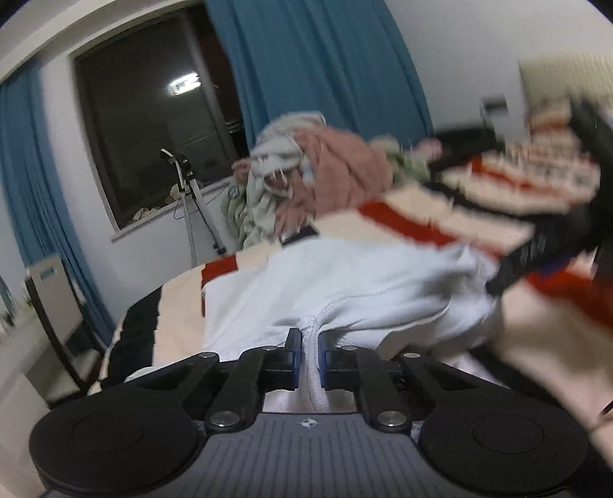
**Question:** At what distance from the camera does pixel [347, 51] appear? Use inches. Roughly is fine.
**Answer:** About 62 in from the camera.

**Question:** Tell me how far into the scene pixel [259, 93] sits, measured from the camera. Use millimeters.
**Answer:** 1513 mm, roughly.

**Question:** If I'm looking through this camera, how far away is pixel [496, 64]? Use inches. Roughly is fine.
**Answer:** Its depth is about 44 in.

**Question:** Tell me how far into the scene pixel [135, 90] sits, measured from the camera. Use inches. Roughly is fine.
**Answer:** I'd say 54 in.

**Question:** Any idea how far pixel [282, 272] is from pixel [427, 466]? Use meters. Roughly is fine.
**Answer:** I'd say 0.38 m.

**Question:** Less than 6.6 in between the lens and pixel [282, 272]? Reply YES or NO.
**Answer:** NO

